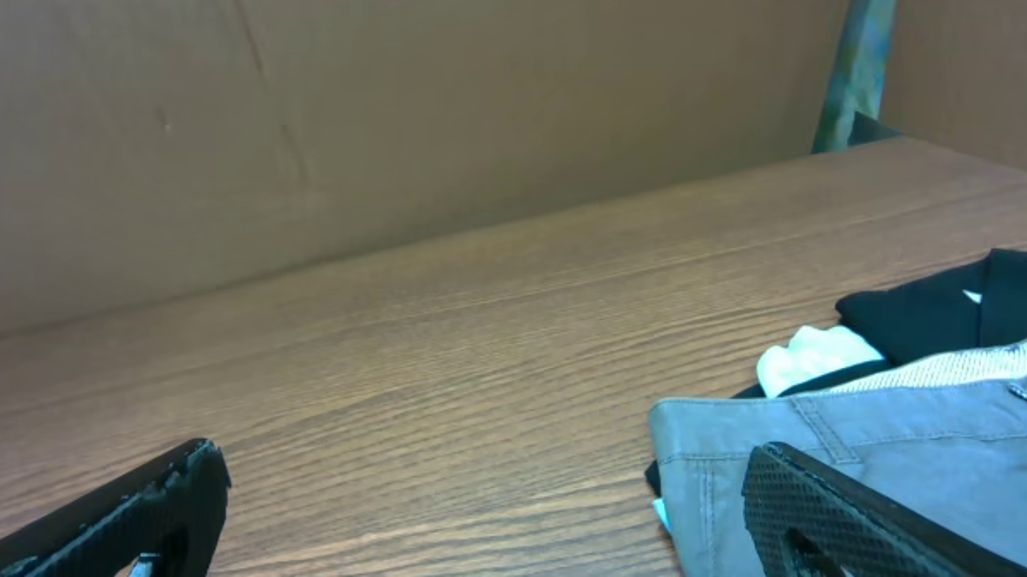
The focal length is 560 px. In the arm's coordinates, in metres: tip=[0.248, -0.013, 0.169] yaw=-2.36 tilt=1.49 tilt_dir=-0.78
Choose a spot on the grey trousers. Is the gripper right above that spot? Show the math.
Grey trousers: pixel (937, 446)
Where the gripper would land: below the image
Error right in the image ~ 0.180 m
Error up in the image ~ 0.115 m
Image right, in the arm's axes = (cos(yaw), sin(yaw)) = (cos(-2.36), sin(-2.36)) = (-0.710, -0.704)
Image up, in the arm's axes = (-sin(yaw), cos(yaw)) = (0.704, -0.710)
Move = error right * image right + error up * image up = 0.180 * (-0.710, -0.704) + 0.115 * (0.704, -0.710) = (-0.047, -0.208) m
New position = tip + move = (0.248, -0.013) + (-0.047, -0.208) = (0.201, -0.221) m
Distance to move = sqrt((-0.047)**2 + (-0.208)**2) = 0.213 m
Lined up (within 0.02 m)? 0.213 >= 0.02, so no
